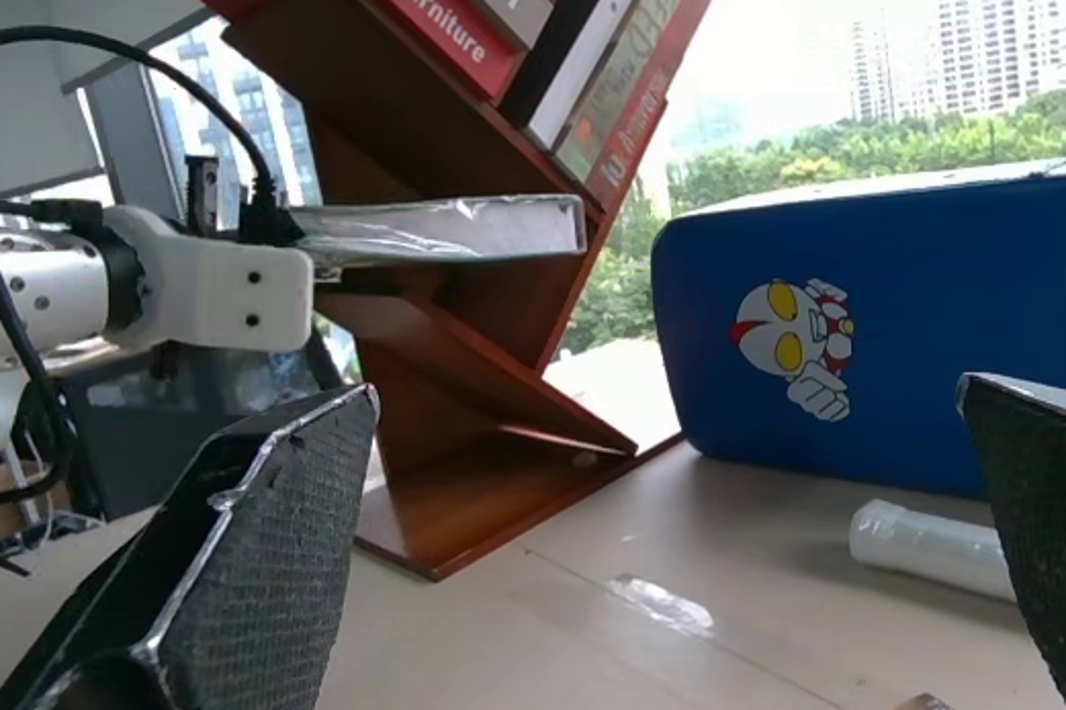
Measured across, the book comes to 3 centimetres.
